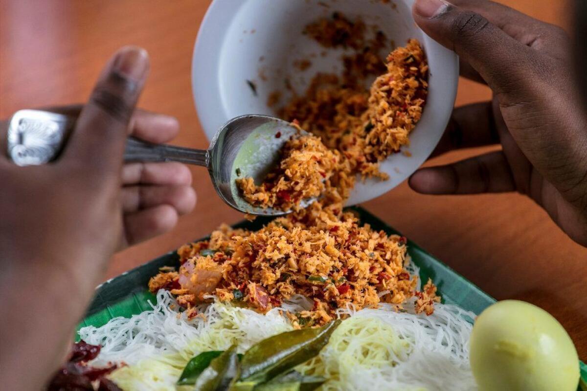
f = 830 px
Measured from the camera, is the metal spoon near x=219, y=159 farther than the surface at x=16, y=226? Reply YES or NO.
YES
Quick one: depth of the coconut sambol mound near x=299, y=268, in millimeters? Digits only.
392
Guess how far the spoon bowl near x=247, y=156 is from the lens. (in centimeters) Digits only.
41.3
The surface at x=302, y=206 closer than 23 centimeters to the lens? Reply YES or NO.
NO
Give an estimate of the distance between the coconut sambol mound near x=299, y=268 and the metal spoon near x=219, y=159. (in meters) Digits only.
0.064
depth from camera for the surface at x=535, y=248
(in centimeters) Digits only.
45.6
